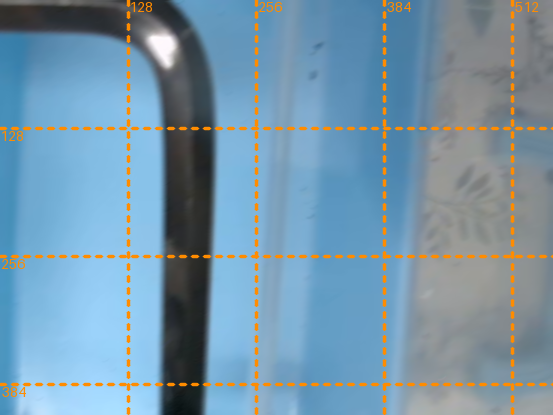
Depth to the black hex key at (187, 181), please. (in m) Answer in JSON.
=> {"estimate_m": 0.074}
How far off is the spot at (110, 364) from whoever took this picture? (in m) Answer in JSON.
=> {"estimate_m": 0.220}
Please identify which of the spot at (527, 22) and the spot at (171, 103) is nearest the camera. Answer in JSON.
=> {"estimate": "spot at (171, 103)"}
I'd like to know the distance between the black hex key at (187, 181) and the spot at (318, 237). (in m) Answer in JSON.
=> {"estimate_m": 0.175}
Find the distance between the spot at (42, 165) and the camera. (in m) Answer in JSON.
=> {"estimate_m": 0.202}
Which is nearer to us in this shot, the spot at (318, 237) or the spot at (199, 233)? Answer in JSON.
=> {"estimate": "spot at (199, 233)"}
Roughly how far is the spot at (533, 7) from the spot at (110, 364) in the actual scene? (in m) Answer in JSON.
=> {"estimate_m": 0.265}
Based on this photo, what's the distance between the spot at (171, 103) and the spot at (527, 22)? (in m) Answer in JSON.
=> {"estimate_m": 0.251}
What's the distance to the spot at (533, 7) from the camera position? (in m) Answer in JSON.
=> {"estimate_m": 0.269}
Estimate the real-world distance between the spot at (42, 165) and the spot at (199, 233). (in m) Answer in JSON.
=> {"estimate_m": 0.156}
